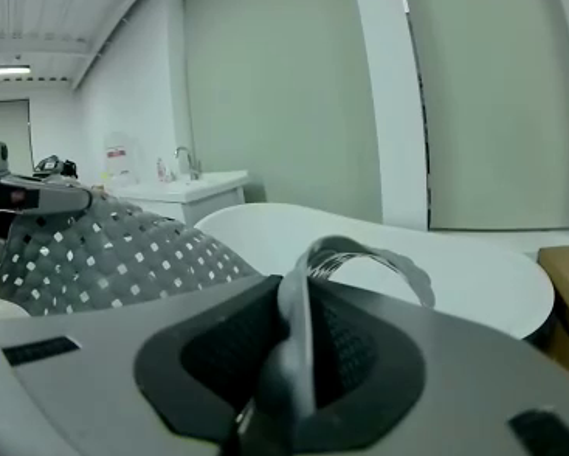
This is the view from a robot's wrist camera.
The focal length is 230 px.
1. Determine whether pixel [374, 143] is positioned at a distance of less than 200 centimeters from the camera.
yes
2. Measured from the camera, is pixel [214, 135] farther than pixel [456, 33]?
yes
3. Can you see whether pixel [129, 34] or pixel [462, 141] is farther from the camera?
pixel [129, 34]
4. How far does pixel [456, 33] sit from pixel [489, 258]? In cm, please.
97.8 centimeters
5. Tell me how far into the scene pixel [489, 258] sits, measured from the camera. In cm, please.
69.7 centimeters
6. At what distance from the camera does pixel [503, 185] appear? In cm, please.
83.2 centimeters
7. How far do you reckon pixel [374, 143] is from pixel [214, 135]? In cm, please.
120.5 centimeters
